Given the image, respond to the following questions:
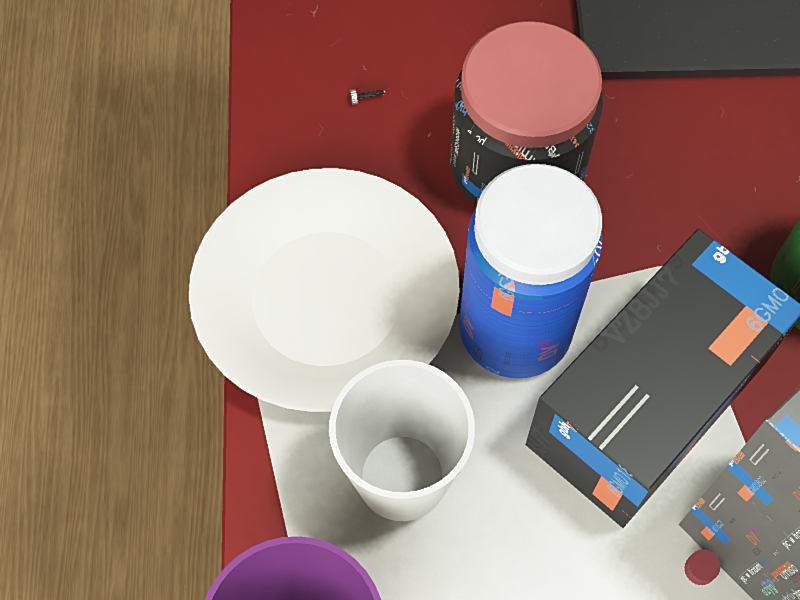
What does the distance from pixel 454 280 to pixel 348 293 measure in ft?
0.212

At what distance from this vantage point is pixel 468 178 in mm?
699

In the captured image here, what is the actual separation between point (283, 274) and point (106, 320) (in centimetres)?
86.5

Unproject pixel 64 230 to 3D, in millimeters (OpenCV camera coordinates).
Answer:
(-447, -93, 1563)

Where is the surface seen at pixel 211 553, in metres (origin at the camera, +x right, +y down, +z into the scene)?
(-0.222, 0.298, 1.379)

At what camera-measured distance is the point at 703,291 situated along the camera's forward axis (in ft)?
2.008

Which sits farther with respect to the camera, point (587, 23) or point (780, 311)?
point (587, 23)

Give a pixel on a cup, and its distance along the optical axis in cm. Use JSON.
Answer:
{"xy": [402, 436], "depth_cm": 65.6}

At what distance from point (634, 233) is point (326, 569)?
0.292 m

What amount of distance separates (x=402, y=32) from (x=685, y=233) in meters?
0.231

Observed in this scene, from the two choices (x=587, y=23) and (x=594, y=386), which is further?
(x=587, y=23)

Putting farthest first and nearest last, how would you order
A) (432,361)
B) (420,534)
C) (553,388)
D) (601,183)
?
(601,183) > (432,361) > (420,534) > (553,388)

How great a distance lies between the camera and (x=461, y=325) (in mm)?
668

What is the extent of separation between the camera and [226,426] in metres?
0.665

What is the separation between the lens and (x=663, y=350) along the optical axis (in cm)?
59.8

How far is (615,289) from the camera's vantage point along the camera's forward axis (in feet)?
2.293

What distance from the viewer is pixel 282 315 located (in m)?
0.688

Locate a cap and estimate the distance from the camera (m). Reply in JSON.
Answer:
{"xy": [702, 567], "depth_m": 0.617}

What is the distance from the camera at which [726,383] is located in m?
0.590
